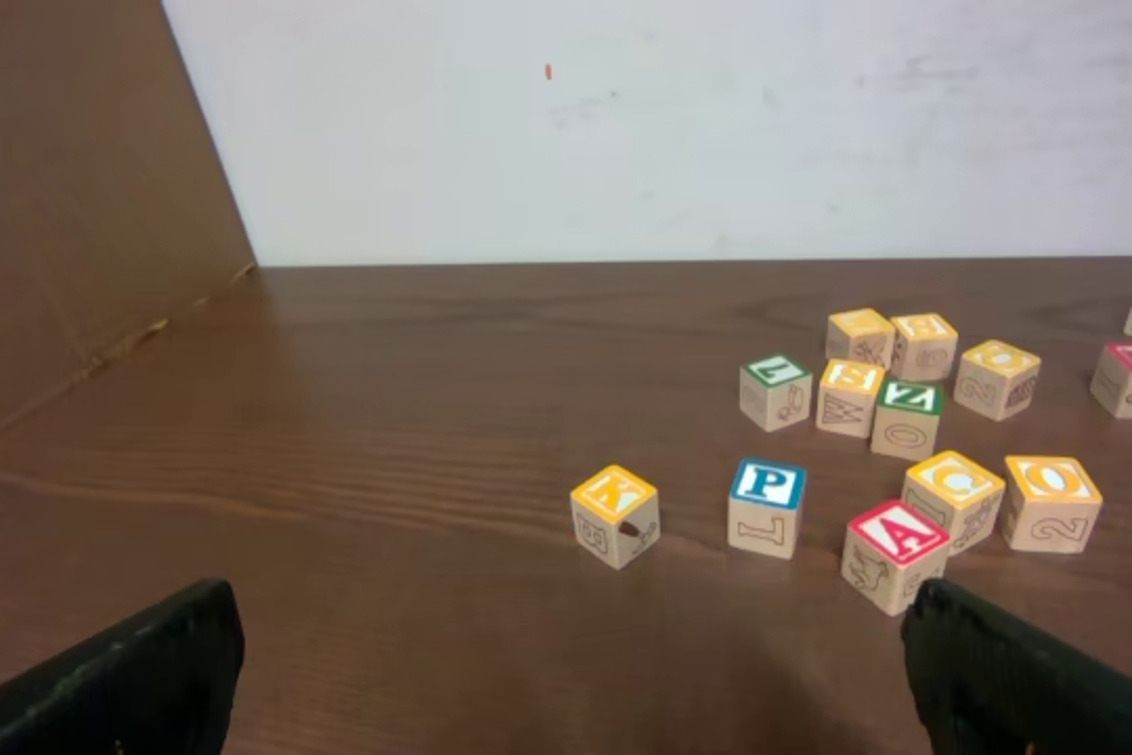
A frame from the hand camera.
the cube at pixel <768, 483> longest dimension - 41 mm.
measured depth of the block at pixel <894, 552> - 267 mm.
the cube at pixel <768, 483> span across - 29 mm.
measured distance the block at pixel <894, 552> to the cube at pixel <768, 483> - 60 mm.
